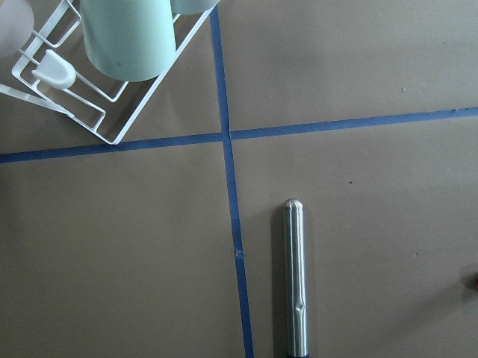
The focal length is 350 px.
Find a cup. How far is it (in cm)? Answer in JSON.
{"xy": [130, 42], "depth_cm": 25.9}
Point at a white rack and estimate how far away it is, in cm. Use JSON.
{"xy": [27, 60], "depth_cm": 36.9}
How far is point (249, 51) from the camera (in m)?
0.39
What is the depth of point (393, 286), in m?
0.40
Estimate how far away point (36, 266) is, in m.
0.38
